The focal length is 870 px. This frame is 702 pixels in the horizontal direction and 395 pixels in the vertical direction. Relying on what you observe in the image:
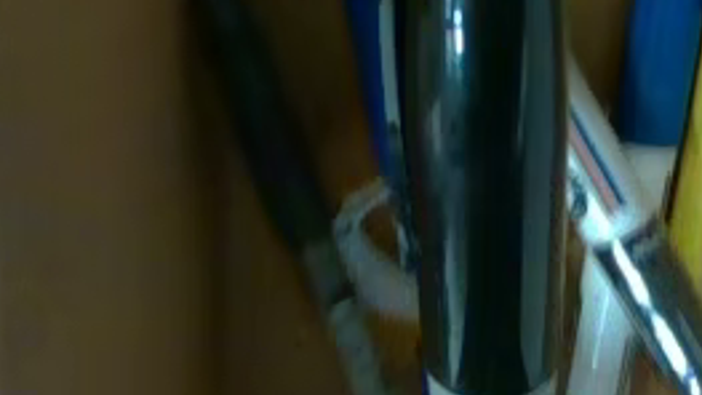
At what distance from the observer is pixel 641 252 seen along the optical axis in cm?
16.5

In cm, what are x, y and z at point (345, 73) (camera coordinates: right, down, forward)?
(0.0, -2.6, 18.0)

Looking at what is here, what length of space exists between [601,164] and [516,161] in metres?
0.094

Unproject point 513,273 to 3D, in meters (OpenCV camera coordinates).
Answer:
(0.015, 0.007, 0.078)

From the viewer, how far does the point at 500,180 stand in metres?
0.075

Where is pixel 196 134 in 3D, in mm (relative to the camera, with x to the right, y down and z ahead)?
(-29, -12, 174)

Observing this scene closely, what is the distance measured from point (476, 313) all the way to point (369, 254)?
102 mm

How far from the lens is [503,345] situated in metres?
0.080

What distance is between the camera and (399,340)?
0.625ft

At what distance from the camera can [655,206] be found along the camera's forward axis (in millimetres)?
171

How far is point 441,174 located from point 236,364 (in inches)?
5.48

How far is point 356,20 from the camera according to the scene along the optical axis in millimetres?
163

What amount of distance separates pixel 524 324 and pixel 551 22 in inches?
1.10

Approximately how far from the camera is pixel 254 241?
0.639 feet

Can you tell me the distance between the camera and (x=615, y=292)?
172mm

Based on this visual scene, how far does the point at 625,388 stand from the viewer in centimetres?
19.2

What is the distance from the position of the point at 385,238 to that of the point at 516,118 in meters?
0.115
